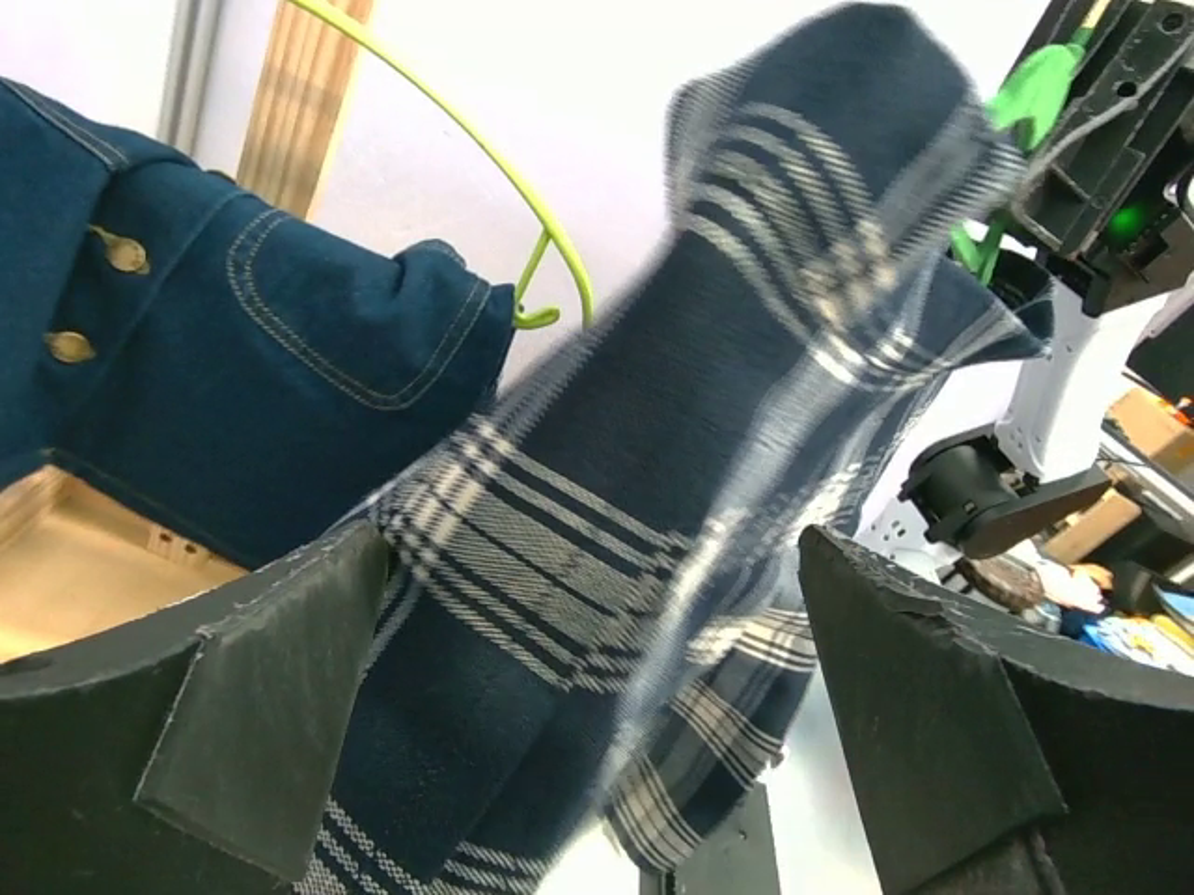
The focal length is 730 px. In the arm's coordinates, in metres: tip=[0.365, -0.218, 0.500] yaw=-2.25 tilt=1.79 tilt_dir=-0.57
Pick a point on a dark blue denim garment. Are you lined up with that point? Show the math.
Dark blue denim garment: pixel (280, 364)
Spot straight below the gripper: (590, 548)
Offset right in the picture ≈ -0.120 m
Offset up in the picture ≈ 0.258 m
Picture right, in the arm's axes = (cos(yaw), sin(yaw)) = (cos(-2.25), sin(-2.25)) = (-0.628, -0.778)
Picture up, in the arm's axes = (-sin(yaw), cos(yaw)) = (0.778, -0.628)
Move = offset right × picture right + offset up × picture up = -0.120 × (-0.628, -0.778) + 0.258 × (0.778, -0.628) = (0.276, -0.069) m
New position = tip + move = (0.365, -0.218) + (0.276, -0.069) = (0.641, -0.287) m
Length of the move = √(0.276² + (-0.069)²) = 0.284 m
Lined up (within 0.02 m)? 0.284 ≥ 0.02, so no
